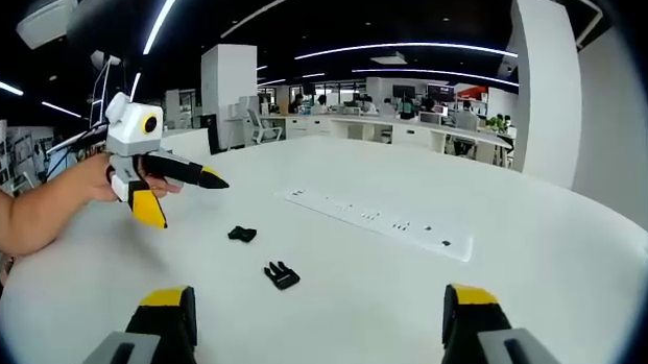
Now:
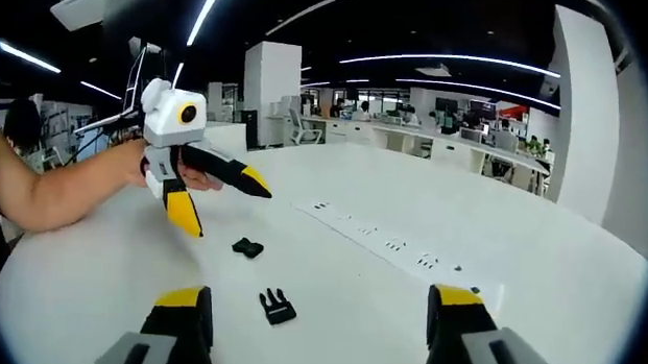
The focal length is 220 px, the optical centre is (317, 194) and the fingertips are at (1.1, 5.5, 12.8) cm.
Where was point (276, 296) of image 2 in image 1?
[278, 267]
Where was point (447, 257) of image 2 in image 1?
[417, 220]
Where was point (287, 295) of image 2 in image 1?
[287, 264]
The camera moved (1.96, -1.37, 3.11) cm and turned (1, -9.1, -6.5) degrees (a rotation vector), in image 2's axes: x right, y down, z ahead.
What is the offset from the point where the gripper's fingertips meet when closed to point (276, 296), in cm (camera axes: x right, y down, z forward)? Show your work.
Match in image 1: (278, 267)
Lens distortion: small
Corrected for the turn = (278, 267) rotated by (-1, 9.1, 6.5) degrees = (305, 267)
Shift in x = 305 - 276 = 29 px
Pixels from centre = 305 - 317 = -12 px
Depth = (focal length * move right - pixels from centre * move ahead) / shift = (220 * 1.96 - (-12) * 3.11) / 29 = (431.2 - (-37.32)) / 29 = 468.52 / 29 = 16.2 cm
Right of the camera: about -3.3 cm
Down from the camera: about 8.3 cm
From the fingertips = (right, down, depth) - fingertips = (-3.3, 8.3, 16.2) - (1.1, 5.5, 12.8) = (-4.4, 2.8, 3.4) cm
Between the fingers? no
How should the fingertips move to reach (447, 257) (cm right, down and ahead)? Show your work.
Match in image 1: (417, 220)
Lens distortion: too large to triangulate
Depth by eye: about 20.2 cm
Right of the camera: about 14.1 cm
Down from the camera: about 6.8 cm
From the fingertips = (right, down, depth) - fingertips = (14.1, 6.8, 20.2) - (1.1, 5.5, 12.8) = (13.0, 1.3, 7.4) cm
Between the fingers? no
